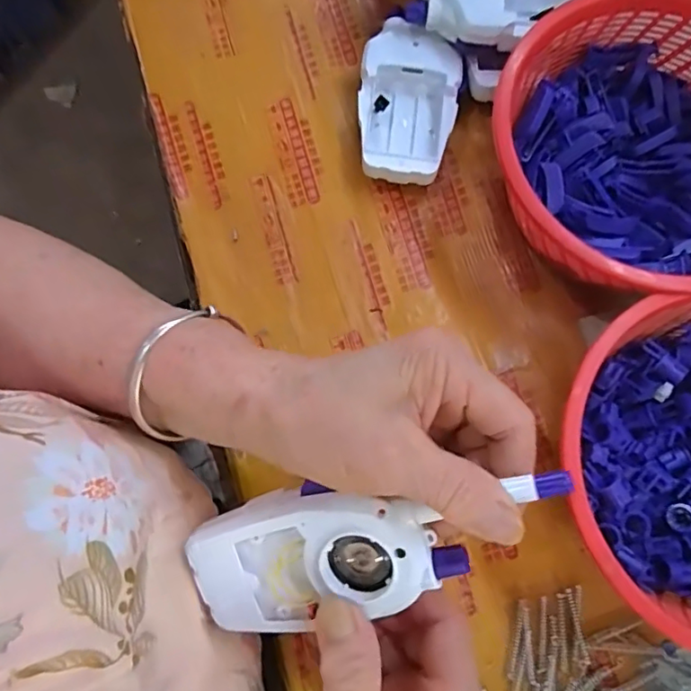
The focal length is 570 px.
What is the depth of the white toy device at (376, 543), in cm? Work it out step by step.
Edge pixels: (186, 552), (572, 489)
Actual span ~ 16.6 cm
Span in the image = sqrt((572 - 186)**2 + (552 - 489)**2) = 391 px
Depth = focal length * actual span / span in the image = 570 * 16.6 / 391 = 24.2 cm
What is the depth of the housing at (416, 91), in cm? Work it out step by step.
Edge pixels: (418, 26), (395, 183)
Actual span ~ 10.4 cm
Span in the image = sqrt((418 - 395)**2 + (183 - 26)**2) = 159 px
Depth = focal length * actual span / span in the image = 570 * 10.4 / 159 = 37.3 cm
